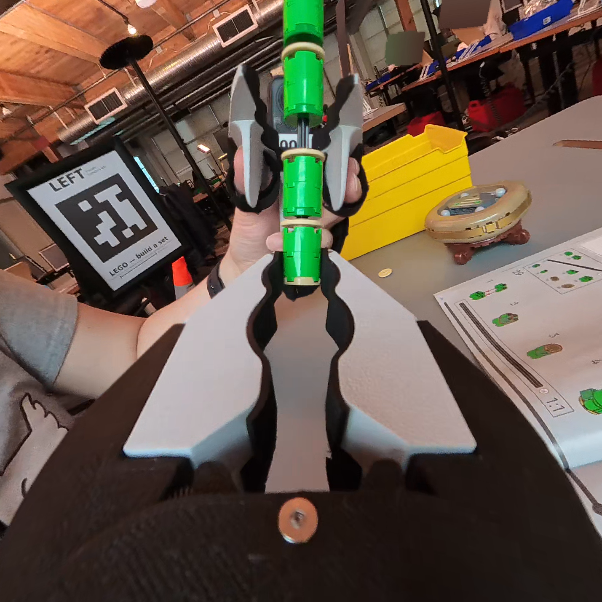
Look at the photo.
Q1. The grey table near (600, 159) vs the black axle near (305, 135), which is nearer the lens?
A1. the black axle

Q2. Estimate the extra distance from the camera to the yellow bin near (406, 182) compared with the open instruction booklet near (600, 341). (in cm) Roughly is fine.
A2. 23 centimeters

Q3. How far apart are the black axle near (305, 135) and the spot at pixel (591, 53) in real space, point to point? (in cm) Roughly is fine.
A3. 426 centimeters

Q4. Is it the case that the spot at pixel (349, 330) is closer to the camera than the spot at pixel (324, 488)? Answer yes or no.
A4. yes

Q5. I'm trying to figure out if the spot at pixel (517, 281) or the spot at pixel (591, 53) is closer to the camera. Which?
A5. the spot at pixel (517, 281)

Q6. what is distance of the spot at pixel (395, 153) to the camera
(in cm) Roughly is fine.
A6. 60 centimeters

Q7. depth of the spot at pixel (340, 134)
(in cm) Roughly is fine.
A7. 19 centimeters

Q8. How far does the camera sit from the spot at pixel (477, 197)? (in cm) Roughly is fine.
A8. 35 centimeters

